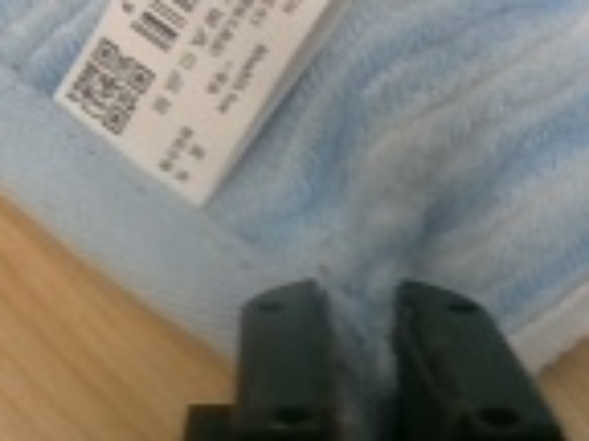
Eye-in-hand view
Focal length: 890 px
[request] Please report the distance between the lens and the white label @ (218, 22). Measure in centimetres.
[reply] Approximately 11.8 centimetres
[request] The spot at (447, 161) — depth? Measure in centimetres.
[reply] Approximately 11.1 centimetres
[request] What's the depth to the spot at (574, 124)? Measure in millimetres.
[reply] Approximately 115 millimetres
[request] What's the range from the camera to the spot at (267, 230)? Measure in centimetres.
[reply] Approximately 10.7 centimetres
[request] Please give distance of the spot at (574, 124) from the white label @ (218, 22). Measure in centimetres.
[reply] Approximately 4.7 centimetres
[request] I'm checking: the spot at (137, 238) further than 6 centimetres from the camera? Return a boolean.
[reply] True
